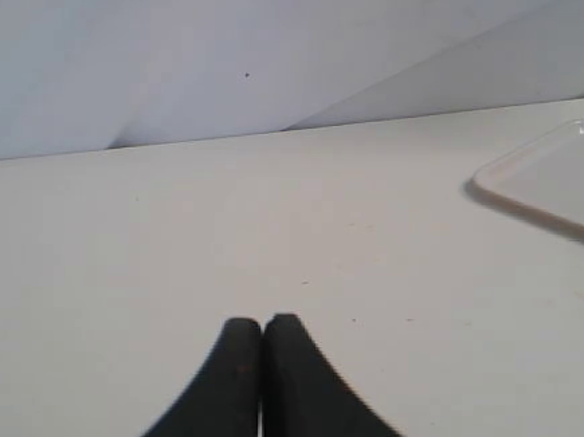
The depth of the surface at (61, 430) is 34.6cm.
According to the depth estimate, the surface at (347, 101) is 66.7cm from the camera.
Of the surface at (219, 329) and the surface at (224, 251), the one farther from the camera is the surface at (224, 251).
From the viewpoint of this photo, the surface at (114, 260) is 48.5cm away.
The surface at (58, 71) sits 59.9cm from the camera.
